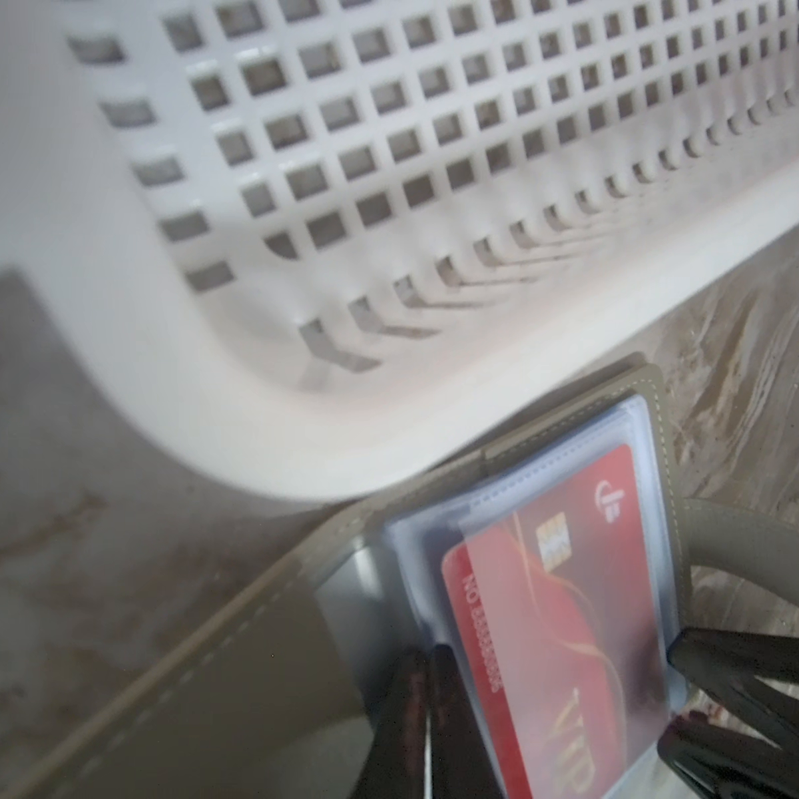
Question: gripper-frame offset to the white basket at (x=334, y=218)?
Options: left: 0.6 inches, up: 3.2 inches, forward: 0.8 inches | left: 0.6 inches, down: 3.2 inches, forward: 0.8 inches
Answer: left: 0.6 inches, up: 3.2 inches, forward: 0.8 inches

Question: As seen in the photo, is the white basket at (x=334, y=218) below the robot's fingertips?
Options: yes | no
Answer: no

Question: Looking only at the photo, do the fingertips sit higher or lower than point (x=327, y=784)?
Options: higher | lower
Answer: higher

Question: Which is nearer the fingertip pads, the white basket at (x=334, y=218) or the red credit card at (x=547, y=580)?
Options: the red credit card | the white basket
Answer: the red credit card

